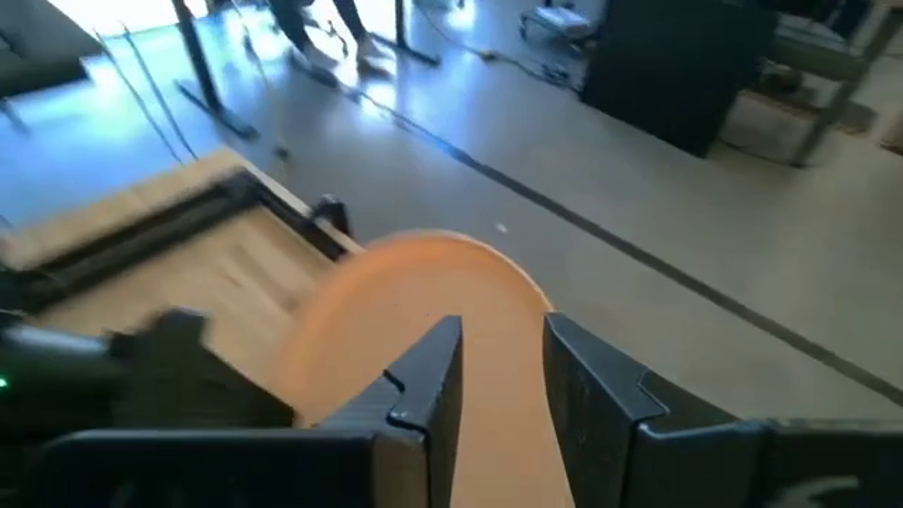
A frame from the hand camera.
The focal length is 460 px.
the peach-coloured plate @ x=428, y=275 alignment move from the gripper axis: Left: 2.9 centimetres; down: 4.6 centimetres.
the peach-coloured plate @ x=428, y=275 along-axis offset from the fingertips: 14.2 centimetres.
